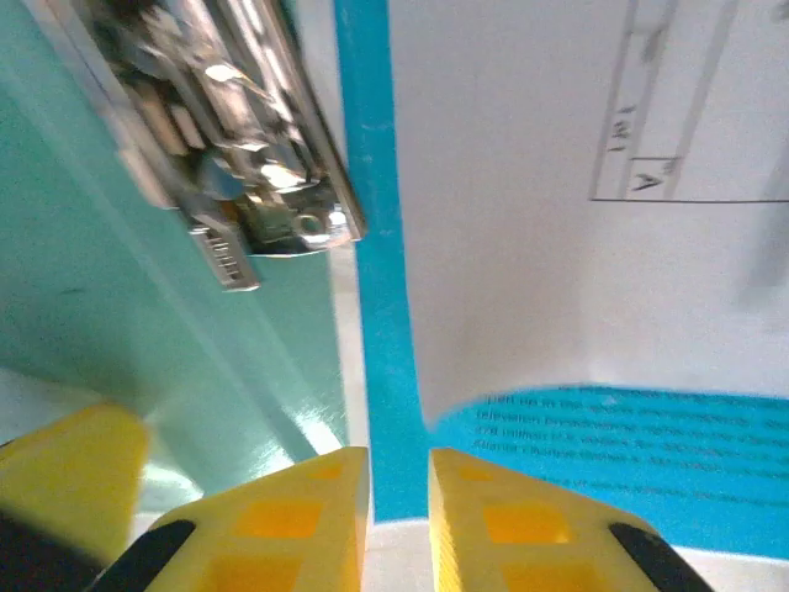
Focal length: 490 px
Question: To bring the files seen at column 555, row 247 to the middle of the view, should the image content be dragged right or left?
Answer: left

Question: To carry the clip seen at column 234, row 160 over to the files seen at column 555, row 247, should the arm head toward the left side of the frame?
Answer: no

